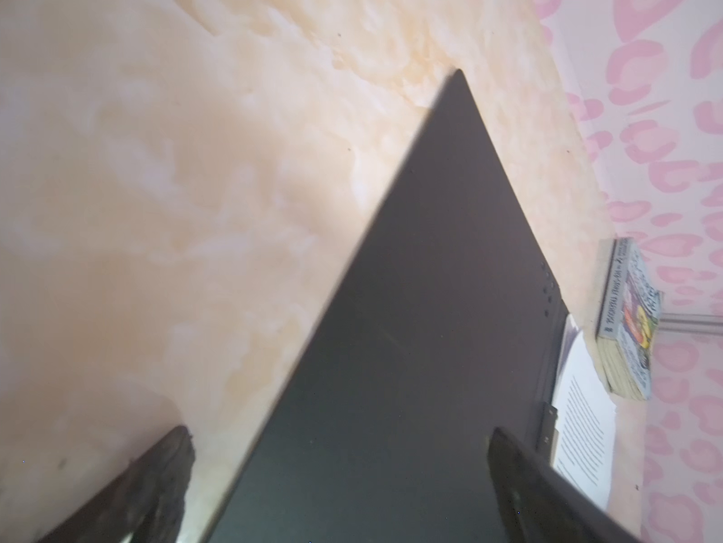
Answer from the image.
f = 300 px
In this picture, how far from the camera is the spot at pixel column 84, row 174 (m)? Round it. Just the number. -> 0.07
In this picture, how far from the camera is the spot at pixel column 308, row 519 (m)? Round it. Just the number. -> 0.12
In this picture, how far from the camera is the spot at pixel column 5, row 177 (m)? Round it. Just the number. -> 0.06
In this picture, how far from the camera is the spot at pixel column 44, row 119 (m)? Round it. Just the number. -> 0.07
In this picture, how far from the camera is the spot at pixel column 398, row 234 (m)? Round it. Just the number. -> 0.16
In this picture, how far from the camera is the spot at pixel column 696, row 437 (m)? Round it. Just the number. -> 0.69
